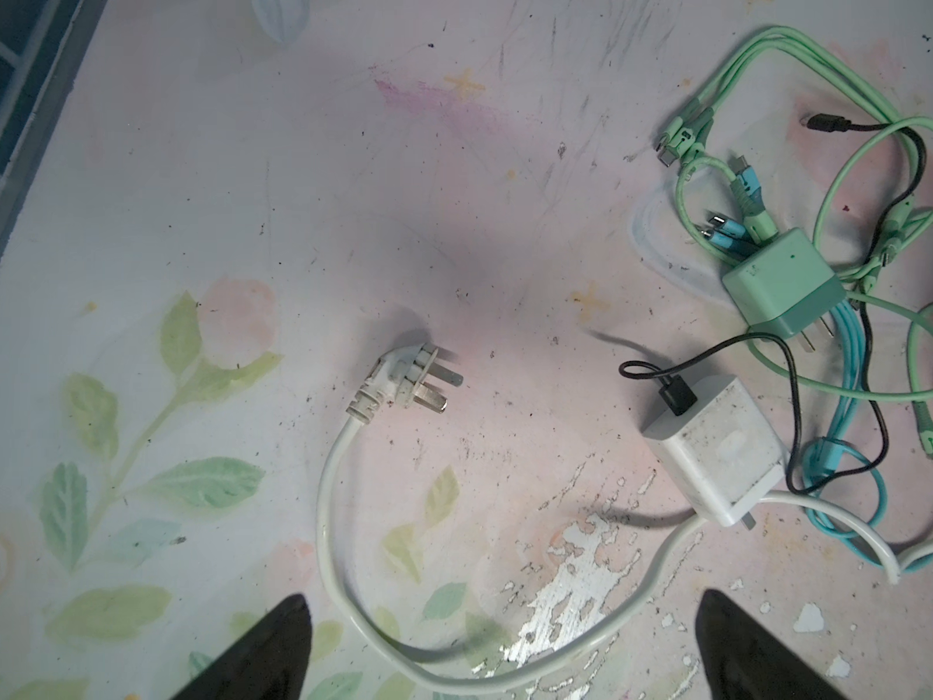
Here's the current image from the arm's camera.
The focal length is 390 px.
Operator: If the three-pin plug near (409, 382) should be pushed away from the green charger near (782, 284), do the fingers go on its right or left side in the camera image?
Robot: Right
Operator: The gripper is over the green charger near (782, 284) and must go to the three-pin plug near (409, 382). Which way across the image should it move, right or left?
Robot: Left
